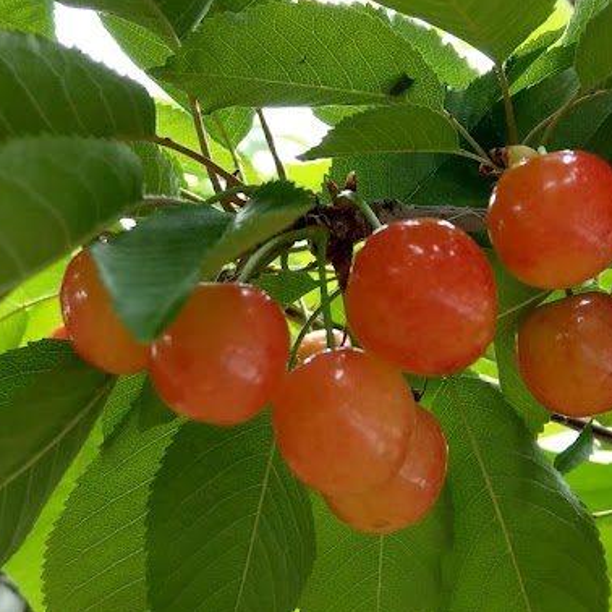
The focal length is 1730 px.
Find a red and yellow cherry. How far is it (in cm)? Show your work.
Pixel: (421, 297)
Opposite edges: (381, 230), (465, 366)
Size in the image = sqrt((465 - 381)^2 + (366 - 230)^2) = 160 px
True size: about 2.4 cm
Depth = focal length * true size / size in the image = 1730 * 2.4 / 160 = 25.9 cm
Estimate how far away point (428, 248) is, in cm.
26.0
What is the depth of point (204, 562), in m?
0.32
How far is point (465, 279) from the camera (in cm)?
25.8
